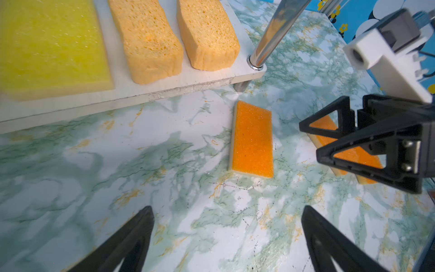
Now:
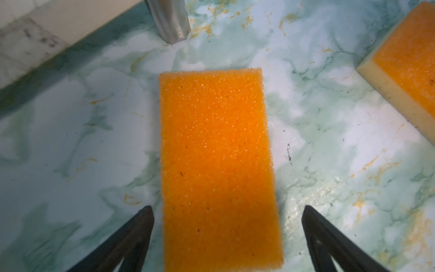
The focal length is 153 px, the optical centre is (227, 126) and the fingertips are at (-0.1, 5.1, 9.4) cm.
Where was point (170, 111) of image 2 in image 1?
[241, 113]
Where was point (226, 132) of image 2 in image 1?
[259, 127]
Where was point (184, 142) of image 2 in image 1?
[244, 125]
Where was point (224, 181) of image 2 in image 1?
[256, 142]
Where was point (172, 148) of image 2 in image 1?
[240, 125]
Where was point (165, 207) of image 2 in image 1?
[235, 143]
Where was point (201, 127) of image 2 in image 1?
[250, 122]
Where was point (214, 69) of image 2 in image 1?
[256, 105]
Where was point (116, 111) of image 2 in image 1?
[213, 107]
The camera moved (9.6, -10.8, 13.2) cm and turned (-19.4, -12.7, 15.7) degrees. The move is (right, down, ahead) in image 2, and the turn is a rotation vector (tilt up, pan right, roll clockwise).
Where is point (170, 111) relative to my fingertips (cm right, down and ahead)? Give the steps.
Same point in image 1: (241, 113)
Lens distortion: small
Corrected for the turn = (241, 113) rotated by (19.4, 12.7, -15.7) degrees = (267, 46)
Parallax in x = 267 - 170 = 97 px
Pixels from centre = 267 - 227 = 40 px
Depth = (focal length * move right - pixels from centre * move ahead) / parallax = (153 * 9.6 - 40 * 13.2) / 97 = (1468.8 - 528) / 97 = 940.8 / 97 = 9.7 cm
Right of the camera = (x - centre x) * depth / focal length = (170 - 227) * 9.7 / 153 = -3.6 cm
Down from the camera = (y - centre y) * depth / focal length = (111 - 126) * 9.7 / 153 = -1.0 cm
From the fingertips = (right, down, depth) - fingertips = (-3.6, -1.0, 9.7) - (-0.1, 5.1, 9.4) = (-3.5, -6.1, 0.3) cm
Between the fingers? no
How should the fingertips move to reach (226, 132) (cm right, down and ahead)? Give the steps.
Same point in image 1: (259, 127)
Lens distortion: small
Corrected for the turn = (259, 127) rotated by (19.4, 12.7, -15.7) degrees = (292, 56)
Parallax in y = 56 - 132 = -76 px
Pixels from centre = 56 - 126 = -70 px
Depth = (focal length * move down - pixels from centre * move ahead) / parallax = (153 * (-10.8) - (-70) * 13.2) / (-76) = (-1652.4 - (-924)) / (-76) = -728.4 / (-76) = 9.6 cm
Right of the camera = (x - centre x) * depth / focal length = (226 - 227) * 9.6 / 153 = -0.1 cm
Down from the camera = (y - centre y) * depth / focal length = (132 - 126) * 9.6 / 153 = 0.4 cm
From the fingertips = (right, down, depth) - fingertips = (-0.1, 0.4, 9.6) - (-0.1, 5.1, 9.4) = (0.0, -4.7, 0.2) cm
Between the fingers? no
